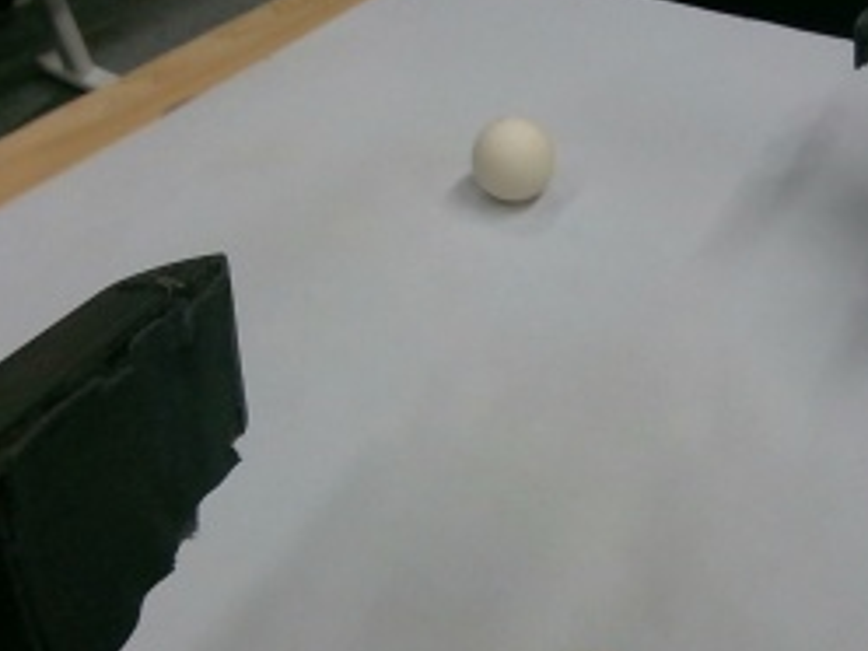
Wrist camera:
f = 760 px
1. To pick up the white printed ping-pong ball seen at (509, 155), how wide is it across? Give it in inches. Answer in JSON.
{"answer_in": 1.5}
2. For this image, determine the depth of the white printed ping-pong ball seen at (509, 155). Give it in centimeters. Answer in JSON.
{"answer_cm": 35.1}
